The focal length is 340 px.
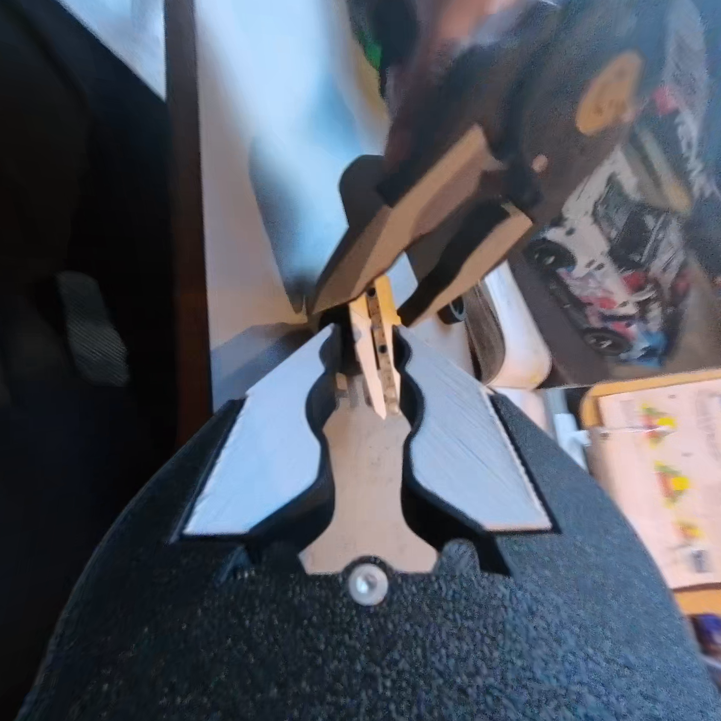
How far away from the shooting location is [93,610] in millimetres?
53

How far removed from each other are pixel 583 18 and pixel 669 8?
0.095ft

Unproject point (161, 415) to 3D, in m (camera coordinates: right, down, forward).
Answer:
(-0.133, 0.037, 0.234)

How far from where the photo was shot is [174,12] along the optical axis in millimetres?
179

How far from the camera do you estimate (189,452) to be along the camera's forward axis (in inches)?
3.11

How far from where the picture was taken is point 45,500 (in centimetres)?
16.3

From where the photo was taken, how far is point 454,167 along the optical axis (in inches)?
5.09

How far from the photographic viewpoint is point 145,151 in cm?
27.6

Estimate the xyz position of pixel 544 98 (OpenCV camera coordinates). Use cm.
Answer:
(6.4, -9.1, 11.8)

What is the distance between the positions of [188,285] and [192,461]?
0.100m

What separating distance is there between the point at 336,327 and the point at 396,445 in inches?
4.56

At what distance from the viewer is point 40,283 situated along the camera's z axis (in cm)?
24.1

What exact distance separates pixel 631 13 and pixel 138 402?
293mm

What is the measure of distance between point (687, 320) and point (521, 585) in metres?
0.521

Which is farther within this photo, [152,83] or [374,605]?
[152,83]

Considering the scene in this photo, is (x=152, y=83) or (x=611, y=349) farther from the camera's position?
(x=152, y=83)

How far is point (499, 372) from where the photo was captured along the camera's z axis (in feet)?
1.103

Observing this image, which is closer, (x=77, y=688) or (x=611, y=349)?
(x=77, y=688)

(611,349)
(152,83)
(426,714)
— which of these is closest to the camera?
(426,714)

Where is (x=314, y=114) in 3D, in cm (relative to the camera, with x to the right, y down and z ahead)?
(-3.0, -16.0, 22.7)

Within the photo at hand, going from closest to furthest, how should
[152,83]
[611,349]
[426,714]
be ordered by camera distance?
[426,714], [611,349], [152,83]

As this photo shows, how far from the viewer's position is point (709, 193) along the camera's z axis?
1.321ft

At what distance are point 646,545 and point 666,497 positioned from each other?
0.075 metres
